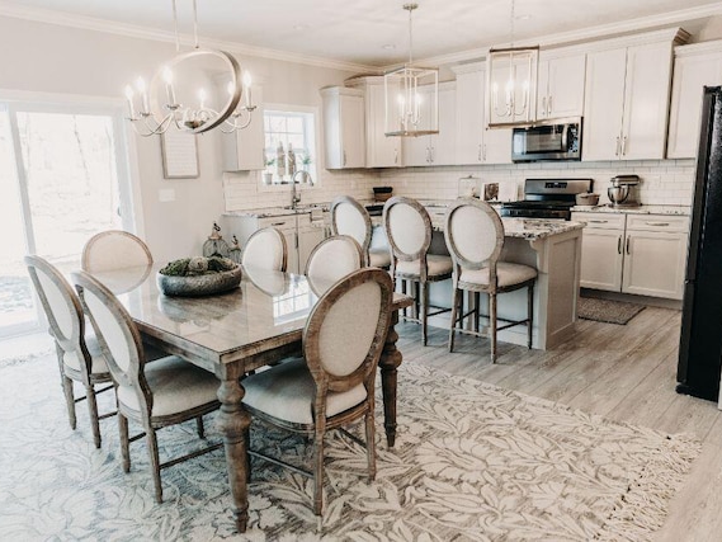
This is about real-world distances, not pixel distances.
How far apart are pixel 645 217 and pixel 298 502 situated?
427 centimetres

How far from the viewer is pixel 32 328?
4.74m

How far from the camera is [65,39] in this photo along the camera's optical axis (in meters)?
4.56

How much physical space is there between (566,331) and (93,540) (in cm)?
353

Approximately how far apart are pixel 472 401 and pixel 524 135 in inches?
149

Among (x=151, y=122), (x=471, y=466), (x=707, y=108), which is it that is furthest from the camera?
(x=151, y=122)

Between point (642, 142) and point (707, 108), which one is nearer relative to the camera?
point (707, 108)

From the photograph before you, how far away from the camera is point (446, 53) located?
21.5 feet

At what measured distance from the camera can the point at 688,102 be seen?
4.96m

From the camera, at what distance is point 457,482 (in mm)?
2361

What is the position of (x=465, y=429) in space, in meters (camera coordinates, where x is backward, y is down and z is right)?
(-2.84, 0.84, 0.55)

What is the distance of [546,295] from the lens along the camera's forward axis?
394 centimetres

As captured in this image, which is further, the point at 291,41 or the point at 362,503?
the point at 291,41

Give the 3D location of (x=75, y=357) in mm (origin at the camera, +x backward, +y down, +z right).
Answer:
(-2653, 430, -1423)

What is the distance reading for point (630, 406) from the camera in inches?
121

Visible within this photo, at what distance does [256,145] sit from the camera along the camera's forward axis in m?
5.79

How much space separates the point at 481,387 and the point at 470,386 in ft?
0.23

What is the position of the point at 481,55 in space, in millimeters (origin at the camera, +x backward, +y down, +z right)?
(-6355, -2548, 1422)

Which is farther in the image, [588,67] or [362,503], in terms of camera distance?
[588,67]

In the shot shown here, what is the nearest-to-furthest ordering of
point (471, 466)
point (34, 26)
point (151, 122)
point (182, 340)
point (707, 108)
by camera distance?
point (182, 340) → point (471, 466) → point (707, 108) → point (34, 26) → point (151, 122)

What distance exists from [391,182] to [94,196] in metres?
3.98

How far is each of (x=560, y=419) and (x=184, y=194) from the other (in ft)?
13.8

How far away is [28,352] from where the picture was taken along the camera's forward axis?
4.18m
